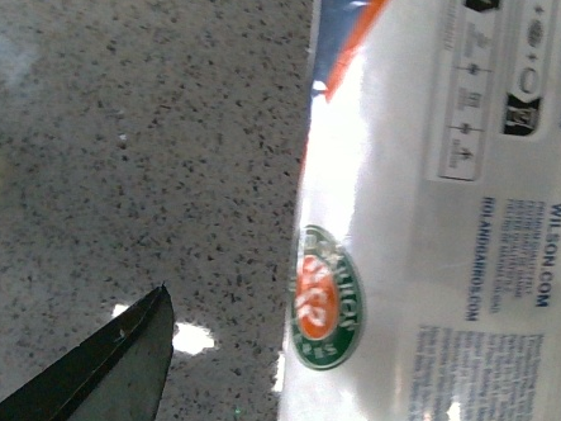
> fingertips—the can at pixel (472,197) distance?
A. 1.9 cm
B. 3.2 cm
B
